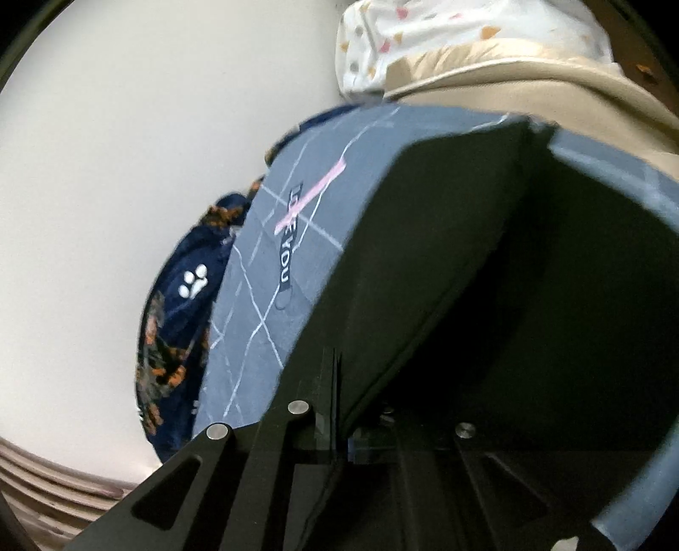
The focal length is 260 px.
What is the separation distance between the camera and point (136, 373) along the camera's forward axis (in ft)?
1.846

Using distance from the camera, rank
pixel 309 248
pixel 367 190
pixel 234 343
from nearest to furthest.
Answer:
pixel 367 190 → pixel 309 248 → pixel 234 343

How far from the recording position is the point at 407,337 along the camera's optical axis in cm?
8.3

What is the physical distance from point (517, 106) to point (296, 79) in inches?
19.43

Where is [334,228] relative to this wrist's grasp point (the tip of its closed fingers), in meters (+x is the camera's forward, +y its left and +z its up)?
(0.094, 0.004, 0.088)

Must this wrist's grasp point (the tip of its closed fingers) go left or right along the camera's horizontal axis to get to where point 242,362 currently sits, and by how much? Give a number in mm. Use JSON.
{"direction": "left", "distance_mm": 127}

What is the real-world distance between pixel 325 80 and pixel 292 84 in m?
0.083

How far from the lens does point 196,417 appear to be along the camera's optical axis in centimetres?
48.2

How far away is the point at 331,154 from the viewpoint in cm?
26.3

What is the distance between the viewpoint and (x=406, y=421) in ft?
0.232

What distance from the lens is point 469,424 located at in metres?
0.063

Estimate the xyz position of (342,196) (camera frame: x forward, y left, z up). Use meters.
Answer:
(0.225, -0.004, 0.082)

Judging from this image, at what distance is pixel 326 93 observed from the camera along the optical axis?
1.603 ft

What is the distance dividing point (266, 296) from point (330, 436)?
24.6 cm

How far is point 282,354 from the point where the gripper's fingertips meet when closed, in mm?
127

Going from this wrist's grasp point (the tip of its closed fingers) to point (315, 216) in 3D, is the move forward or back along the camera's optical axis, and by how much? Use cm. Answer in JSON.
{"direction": "forward", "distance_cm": 12.5}

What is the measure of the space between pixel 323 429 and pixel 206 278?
46.5 cm

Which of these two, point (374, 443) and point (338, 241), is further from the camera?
point (338, 241)

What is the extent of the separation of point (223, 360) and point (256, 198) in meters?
0.288

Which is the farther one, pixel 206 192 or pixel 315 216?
pixel 206 192

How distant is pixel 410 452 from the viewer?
2.21 inches

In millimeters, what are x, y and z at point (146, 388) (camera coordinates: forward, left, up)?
(498, 493, -261)

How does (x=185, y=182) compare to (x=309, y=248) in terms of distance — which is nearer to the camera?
(x=309, y=248)

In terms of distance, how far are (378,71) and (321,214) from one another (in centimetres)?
35.9

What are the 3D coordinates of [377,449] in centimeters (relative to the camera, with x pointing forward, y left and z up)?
(6.3, -1.1, -4.6)

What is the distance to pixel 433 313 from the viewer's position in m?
0.079

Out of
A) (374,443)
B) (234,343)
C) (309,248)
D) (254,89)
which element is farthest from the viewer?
(254,89)
